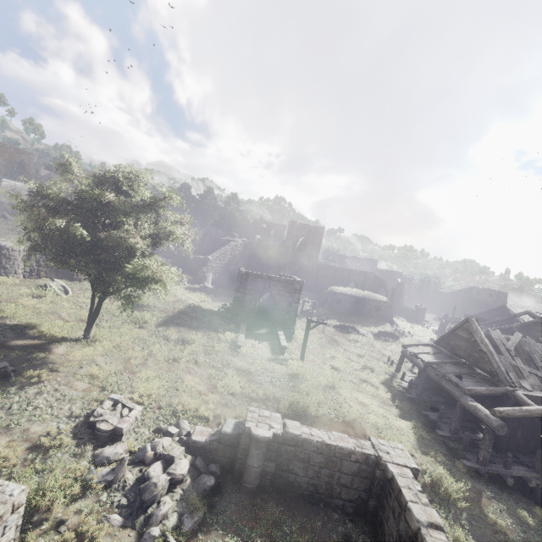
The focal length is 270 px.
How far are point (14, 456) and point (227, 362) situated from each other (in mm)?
10066

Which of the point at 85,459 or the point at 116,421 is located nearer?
the point at 85,459

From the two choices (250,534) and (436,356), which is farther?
(436,356)

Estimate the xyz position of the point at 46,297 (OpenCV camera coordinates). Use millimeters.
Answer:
(-15583, 1849, 18781)

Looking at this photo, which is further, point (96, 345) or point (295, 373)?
point (295, 373)

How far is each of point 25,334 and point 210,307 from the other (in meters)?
15.2

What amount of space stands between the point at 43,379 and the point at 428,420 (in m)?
20.6

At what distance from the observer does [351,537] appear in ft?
27.9

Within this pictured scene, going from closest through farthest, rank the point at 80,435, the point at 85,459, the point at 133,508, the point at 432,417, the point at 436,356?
the point at 133,508
the point at 85,459
the point at 80,435
the point at 432,417
the point at 436,356

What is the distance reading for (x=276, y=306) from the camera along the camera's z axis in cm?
2464

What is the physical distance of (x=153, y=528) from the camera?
700 cm

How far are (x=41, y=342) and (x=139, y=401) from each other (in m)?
6.60

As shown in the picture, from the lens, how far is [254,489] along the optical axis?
9117mm

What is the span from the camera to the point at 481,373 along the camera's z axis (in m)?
17.1

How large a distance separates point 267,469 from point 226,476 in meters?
1.46

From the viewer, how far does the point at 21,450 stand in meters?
8.13

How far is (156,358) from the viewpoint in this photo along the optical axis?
51.4 ft

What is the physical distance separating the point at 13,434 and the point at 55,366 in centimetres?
371

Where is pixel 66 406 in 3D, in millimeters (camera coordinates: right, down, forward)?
(-7753, 5121, 10273)

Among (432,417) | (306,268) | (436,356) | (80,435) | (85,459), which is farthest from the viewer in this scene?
(306,268)

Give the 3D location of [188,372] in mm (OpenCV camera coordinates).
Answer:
(-4623, 5666, 15172)

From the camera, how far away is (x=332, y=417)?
13.9 meters

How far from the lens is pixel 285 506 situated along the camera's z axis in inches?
350
